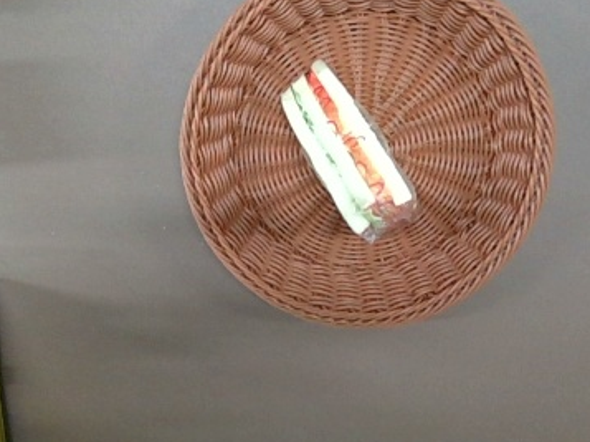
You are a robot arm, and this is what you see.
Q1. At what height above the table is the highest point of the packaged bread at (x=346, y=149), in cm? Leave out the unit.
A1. 12.8

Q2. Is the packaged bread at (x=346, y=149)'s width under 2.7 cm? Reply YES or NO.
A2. NO.

